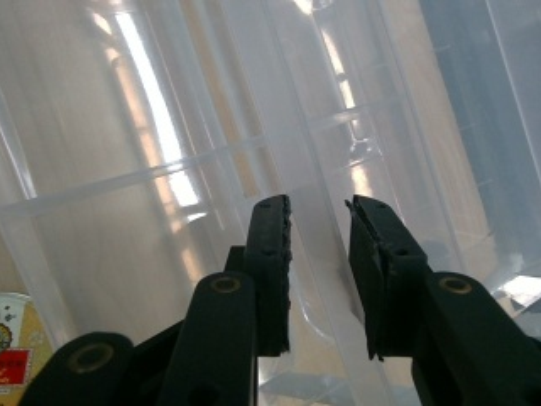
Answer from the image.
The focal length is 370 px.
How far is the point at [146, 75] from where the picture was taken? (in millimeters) ~265 millimeters
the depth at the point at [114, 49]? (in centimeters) ~26.0 centimeters
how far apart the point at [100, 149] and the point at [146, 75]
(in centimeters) ~6.2 centimeters
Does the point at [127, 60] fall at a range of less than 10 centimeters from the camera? no
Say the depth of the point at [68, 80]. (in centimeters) ~24.9 centimeters
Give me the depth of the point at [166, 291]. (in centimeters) ~27.2 centimeters
